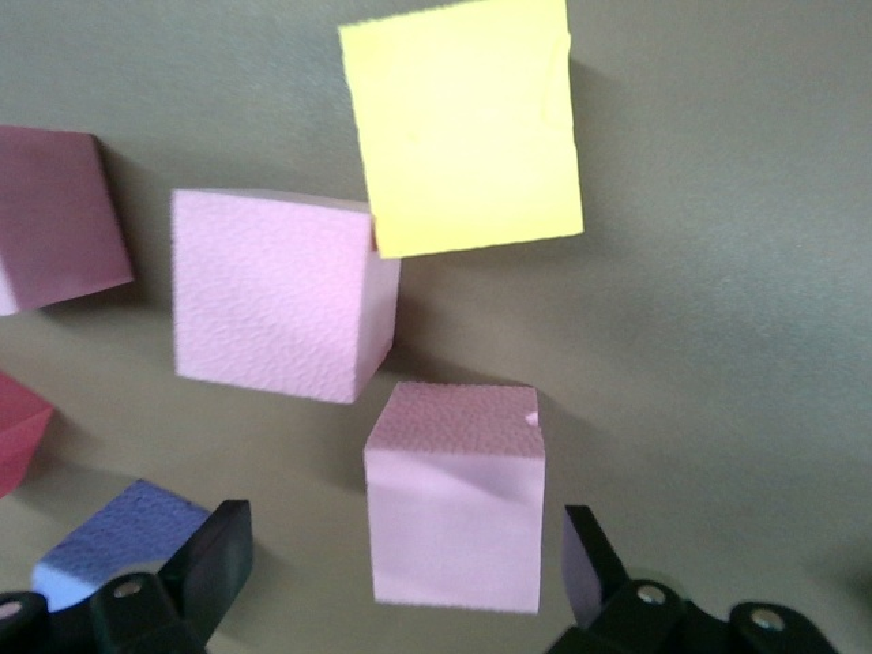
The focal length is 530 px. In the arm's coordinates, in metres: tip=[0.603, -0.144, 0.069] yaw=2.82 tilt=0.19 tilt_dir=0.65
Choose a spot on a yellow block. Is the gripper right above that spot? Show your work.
Yellow block: at (461, 98)
Where the gripper would land: (414, 506)
Error right in the picture ≈ 0.018 m
Error up in the picture ≈ 0.126 m
Picture right, in the arm's axes = (cos(yaw), sin(yaw)) = (cos(2.82), sin(2.82)) = (-0.949, 0.316)
Picture up, in the arm's axes = (-sin(yaw), cos(yaw)) = (-0.316, -0.949)
Move = error right × picture right + error up × picture up = 0.018 × (-0.949, 0.316) + 0.126 × (-0.316, -0.949) = (-0.057, -0.114) m
New position = tip + move = (0.603, -0.144) + (-0.057, -0.114) = (0.546, -0.258) m
Length of the move = √((-0.057)² + (-0.114)²) = 0.127 m
Lined up (within 0.02 m)? 0.127 ≥ 0.02, so no
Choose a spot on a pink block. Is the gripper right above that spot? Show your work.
Pink block: at (455, 453)
Where the gripper would land: (414, 506)
Error right in the picture ≈ 0.015 m
Error up in the picture ≈ 0.020 m
Picture right, in the arm's axes = (cos(yaw), sin(yaw)) = (cos(2.82), sin(2.82)) = (-0.949, 0.316)
Picture up, in the arm's axes = (-sin(yaw), cos(yaw)) = (-0.316, -0.949)
Move = error right × picture right + error up × picture up = 0.015 × (-0.949, 0.316) + 0.020 × (-0.316, -0.949) = (-0.021, -0.014) m
New position = tip + move = (0.603, -0.144) + (-0.021, -0.014) = (0.582, -0.158) m
Length of the move = √((-0.021)² + (-0.014)²) = 0.025 m
Lined up (within 0.02 m)? 0.025 ≥ 0.02, so no
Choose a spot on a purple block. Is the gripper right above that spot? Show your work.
Purple block: at (61, 248)
Where the gripper would land: (414, 506)
Error right in the picture ≈ -0.134 m
Error up in the picture ≈ 0.086 m
Picture right, in the arm's axes = (cos(yaw), sin(yaw)) = (cos(2.82), sin(2.82)) = (-0.949, 0.316)
Picture up, in the arm's axes = (-sin(yaw), cos(yaw)) = (-0.316, -0.949)
Move = error right × picture right + error up × picture up = -0.134 × (-0.949, 0.316) + 0.086 × (-0.316, -0.949) = (0.100, -0.124) m
New position = tip + move = (0.603, -0.144) + (0.100, -0.124) = (0.703, -0.268) m
Length of the move = √(0.100² + (-0.124)²) = 0.159 m
Lined up (within 0.02 m)? 0.159 ≥ 0.02, so no
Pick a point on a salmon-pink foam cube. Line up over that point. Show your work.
Salmon-pink foam cube: at (25, 414)
Where the gripper would land: (414, 506)
Error right in the picture ≈ -0.190 m
Error up in the picture ≈ 0.007 m
Picture right, in the arm's axes = (cos(yaw), sin(yaw)) = (cos(2.82), sin(2.82)) = (-0.949, 0.316)
Picture up, in the arm's axes = (-sin(yaw), cos(yaw)) = (-0.316, -0.949)
Move = error right × picture right + error up × picture up = -0.190 × (-0.949, 0.316) + 0.007 × (-0.316, -0.949) = (0.178, -0.067) m
New position = tip + move = (0.603, -0.144) + (0.178, -0.067) = (0.781, -0.211) m
Length of the move = √(0.178² + (-0.067)²) = 0.190 m
Lined up already (within 0.02 m)? 0.190 ≥ 0.02, so no
